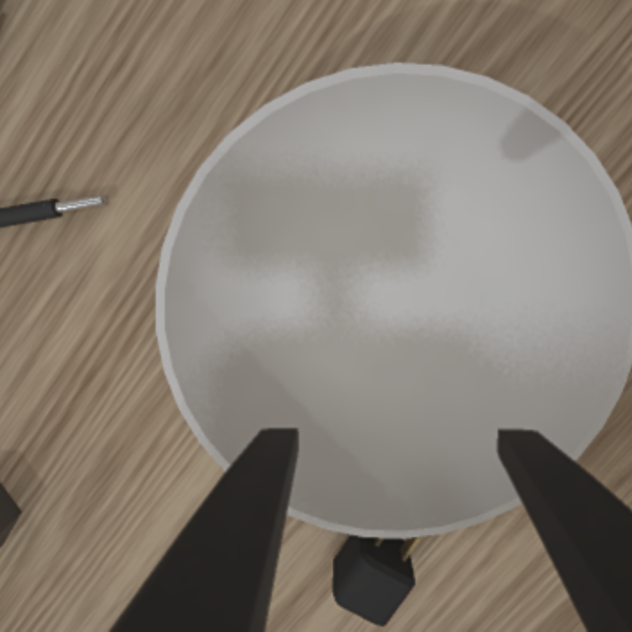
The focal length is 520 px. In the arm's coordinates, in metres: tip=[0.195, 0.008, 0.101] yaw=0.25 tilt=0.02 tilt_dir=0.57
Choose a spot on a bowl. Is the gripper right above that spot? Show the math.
Bowl: pixel (400, 294)
Spot straight below the gripper: (372, 327)
Error right in the image ≈ 0.011 m
Error up in the image ≈ 0.014 m
Image right, in the arm's axes = (cos(yaw), sin(yaw)) = (cos(0.25), sin(0.25)) = (0.969, 0.247)
Image up, in the arm's axes = (-sin(yaw), cos(yaw)) = (-0.247, 0.969)
Move = error right × image right + error up × image up = 0.011 × (0.969, 0.247) + 0.014 × (-0.247, 0.969) = (0.007, 0.016) m
Goal = tip + move = (0.195, 0.008) + (0.007, 0.016) = (0.202, 0.024) m
Distance to move = √(0.007² + 0.016²) = 0.017 m
Lined up (within 0.02 m)? 0.017 < 0.02, so yes
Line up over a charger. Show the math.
Charger: pixel (373, 575)
Spot straight below the gripper: (372, 327)
Error right in the image ≈ 0.000 m
Error up in the image ≈ -0.091 m
Image right, in the arm's axes = (cos(yaw), sin(yaw)) = (cos(0.25), sin(0.25)) = (0.969, 0.247)
Image up, in the arm's axes = (-sin(yaw), cos(yaw)) = (-0.247, 0.969)
Move = error right × image right + error up × image up = 0.000 × (0.969, 0.247) + (-0.091) × (-0.247, 0.969) = (0.022, -0.088) m
Goal = tip + move = (0.195, 0.008) + (0.022, -0.088) = (0.217, -0.080) m
Distance to move = √(0.022² + (-0.088)²) = 0.091 m
Lined up before the move (within 0.02 m)? 0.091 ≥ 0.02, so no
